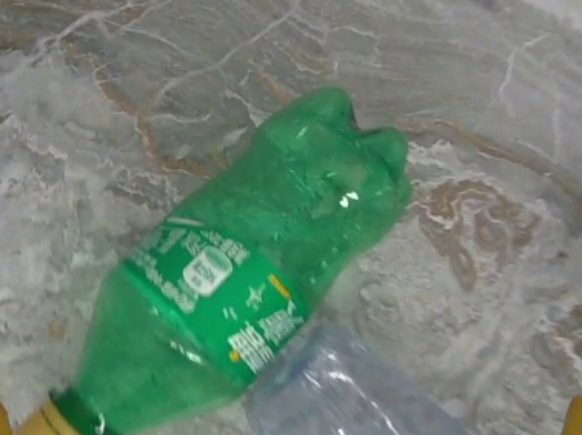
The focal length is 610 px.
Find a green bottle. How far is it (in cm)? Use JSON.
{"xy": [239, 283], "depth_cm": 18.3}
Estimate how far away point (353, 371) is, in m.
0.198
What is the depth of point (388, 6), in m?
0.293
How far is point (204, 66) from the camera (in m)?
0.272
